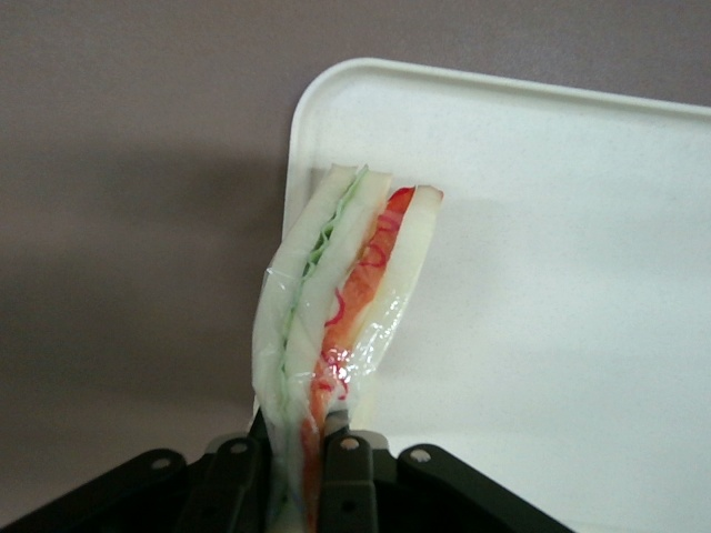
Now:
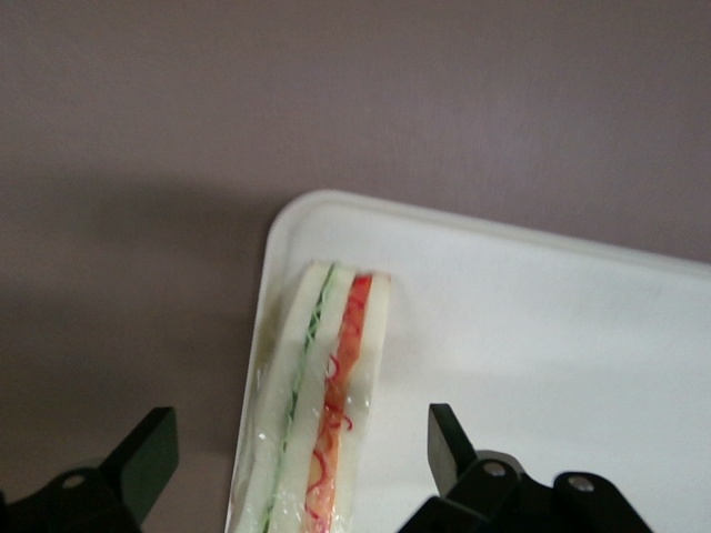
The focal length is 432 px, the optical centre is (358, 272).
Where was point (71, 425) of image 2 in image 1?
[99, 357]
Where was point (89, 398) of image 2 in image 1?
[113, 326]
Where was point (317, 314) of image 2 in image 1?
moved
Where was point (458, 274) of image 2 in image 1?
[521, 156]
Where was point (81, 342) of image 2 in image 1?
[97, 265]
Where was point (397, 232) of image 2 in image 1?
[445, 107]
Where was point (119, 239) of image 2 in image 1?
[122, 141]
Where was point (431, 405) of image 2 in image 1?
on the gripper
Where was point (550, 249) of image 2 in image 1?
[638, 115]
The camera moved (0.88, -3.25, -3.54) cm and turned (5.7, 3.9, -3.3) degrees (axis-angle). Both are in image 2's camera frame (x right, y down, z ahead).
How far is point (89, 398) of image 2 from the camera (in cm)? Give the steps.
In image 1: (113, 326)
Lens distortion: small
Without the rotation = (113, 326) rotated by (-5.7, -3.9, 3.3) degrees = (64, 358)
Disparity in y = 358 − 398 = -40 px
Pixels from centre = 358 − 272 = 86 px
Depth = (focal length × move down − pixels from centre × move ahead) / disparity = (432 × (-3.25) − 86 × (-3.54)) / (-40) = (-1404 − (-304.44)) / (-40) = -1099.56 / (-40) = 27.5 cm
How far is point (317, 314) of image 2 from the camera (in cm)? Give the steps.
In image 1: it moved, so can't triangulate
Estimated depth ≈ 23.4 cm
